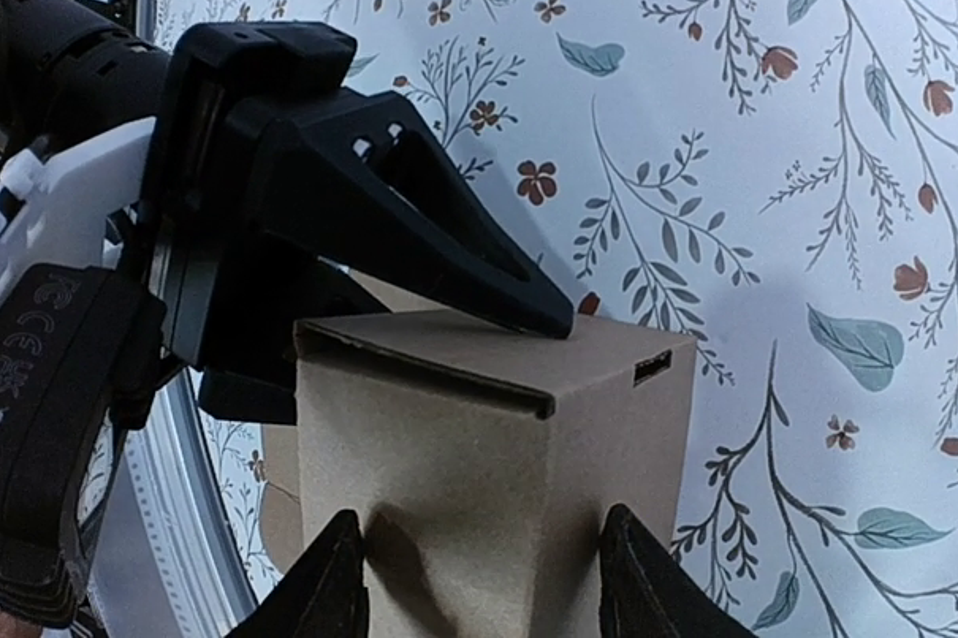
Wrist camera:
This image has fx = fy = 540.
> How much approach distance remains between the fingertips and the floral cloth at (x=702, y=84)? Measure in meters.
~0.104 m.
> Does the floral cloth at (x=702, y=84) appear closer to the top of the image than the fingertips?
Yes.
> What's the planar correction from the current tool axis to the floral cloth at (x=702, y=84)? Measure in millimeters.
73 mm to the right / 71 mm up.
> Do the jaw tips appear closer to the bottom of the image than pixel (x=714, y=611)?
No.
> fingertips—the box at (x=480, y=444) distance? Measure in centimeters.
~2.7 cm.
